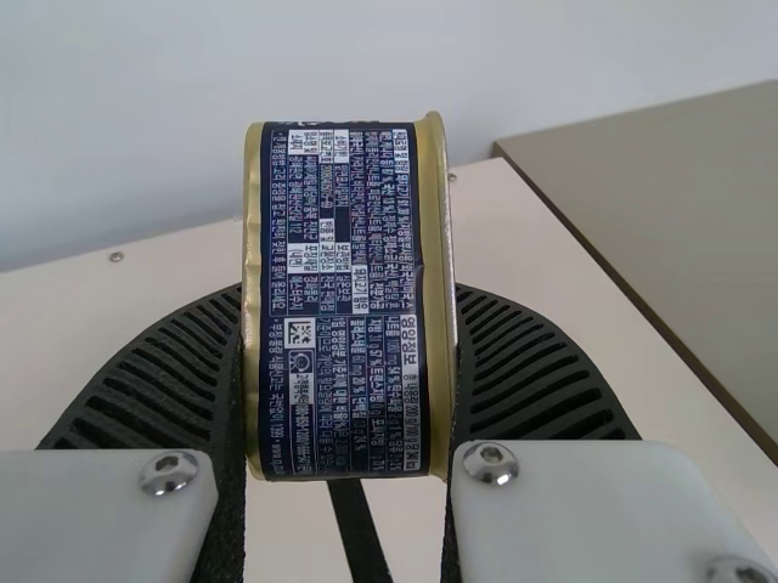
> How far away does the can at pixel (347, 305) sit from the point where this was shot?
The range from the camera to the can at pixel (347, 305) is 4 inches.
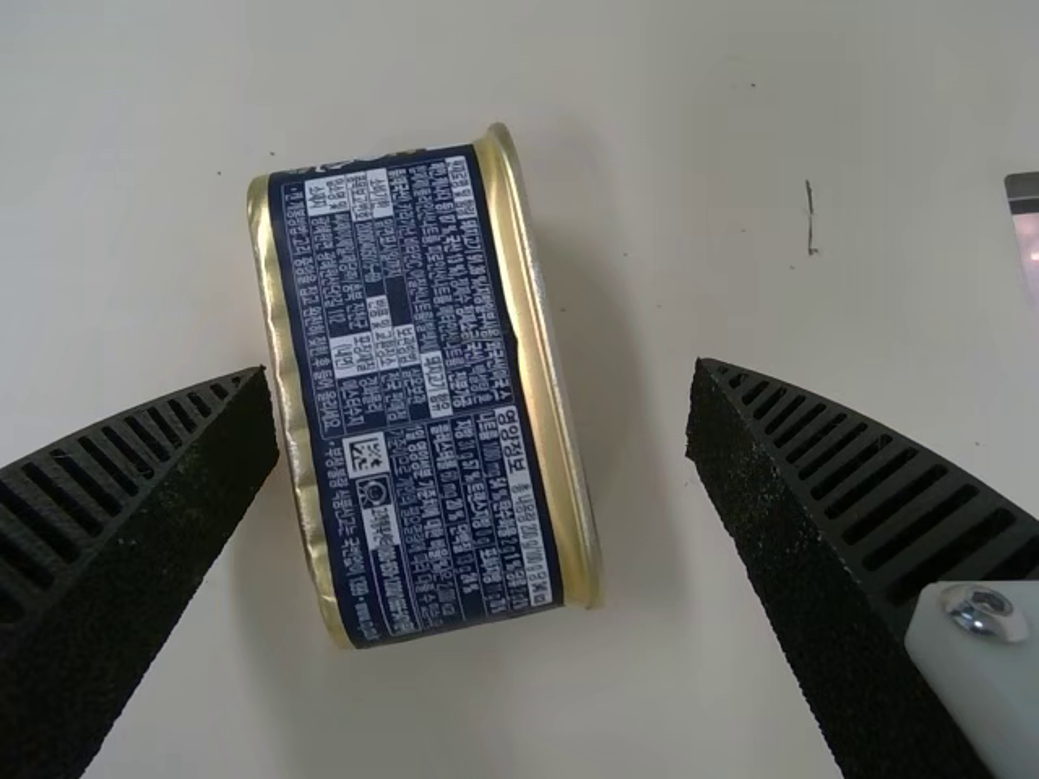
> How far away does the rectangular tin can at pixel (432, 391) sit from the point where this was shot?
The range from the camera to the rectangular tin can at pixel (432, 391) is 4 inches.
